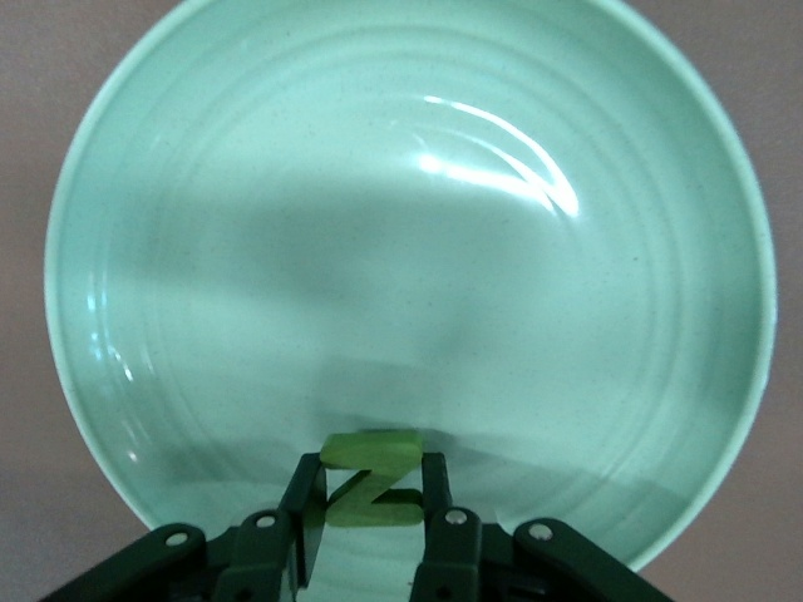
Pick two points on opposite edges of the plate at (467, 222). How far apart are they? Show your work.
Real size ~ 19.2 cm
Opposite edges: (47, 242), (775, 295)
Size in the image = sqrt((775 - 47)**2 + (295 - 242)**2) = 730 px
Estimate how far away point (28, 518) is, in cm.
18.7
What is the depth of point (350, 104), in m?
0.140
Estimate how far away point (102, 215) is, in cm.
13.9
